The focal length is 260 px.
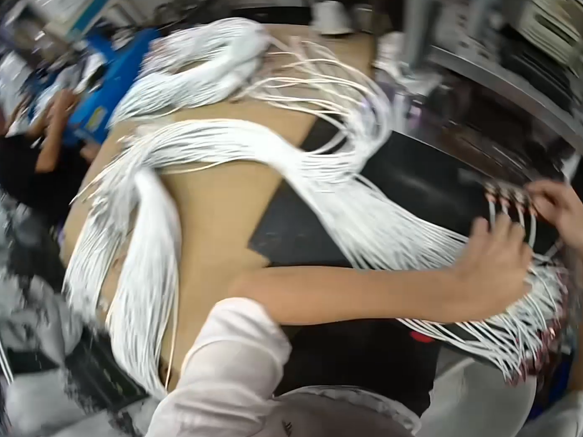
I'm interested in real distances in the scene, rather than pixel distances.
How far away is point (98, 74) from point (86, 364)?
2399 mm

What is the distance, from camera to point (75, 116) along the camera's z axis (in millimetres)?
666

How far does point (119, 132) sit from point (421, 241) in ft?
2.37

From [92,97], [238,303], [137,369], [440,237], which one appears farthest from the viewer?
[92,97]

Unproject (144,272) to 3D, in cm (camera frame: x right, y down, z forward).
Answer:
(-24.9, 9.2, 37.8)

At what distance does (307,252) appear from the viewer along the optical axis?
14.96 inches

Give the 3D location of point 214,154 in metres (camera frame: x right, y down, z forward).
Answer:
(-0.128, -0.106, 0.405)

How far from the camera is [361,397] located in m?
0.39

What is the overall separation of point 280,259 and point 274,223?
5.3cm

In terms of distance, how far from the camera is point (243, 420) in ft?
0.53

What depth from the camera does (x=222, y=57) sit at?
0.44 m

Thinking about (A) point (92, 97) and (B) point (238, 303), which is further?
(A) point (92, 97)

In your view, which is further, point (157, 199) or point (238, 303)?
point (157, 199)

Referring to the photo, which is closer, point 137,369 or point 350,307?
point 350,307

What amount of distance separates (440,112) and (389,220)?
0.23 meters

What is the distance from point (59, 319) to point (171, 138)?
2.06 m

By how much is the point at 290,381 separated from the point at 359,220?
1.563 feet

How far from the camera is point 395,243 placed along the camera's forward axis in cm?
29.7

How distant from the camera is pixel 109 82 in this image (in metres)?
0.64

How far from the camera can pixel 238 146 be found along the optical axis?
1.265 ft

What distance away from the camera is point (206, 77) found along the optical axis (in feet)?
1.46

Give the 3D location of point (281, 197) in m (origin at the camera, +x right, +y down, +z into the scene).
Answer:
(-0.014, -0.031, 0.377)

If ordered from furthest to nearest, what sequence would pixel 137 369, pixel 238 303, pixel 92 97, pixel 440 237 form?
1. pixel 92 97
2. pixel 137 369
3. pixel 440 237
4. pixel 238 303
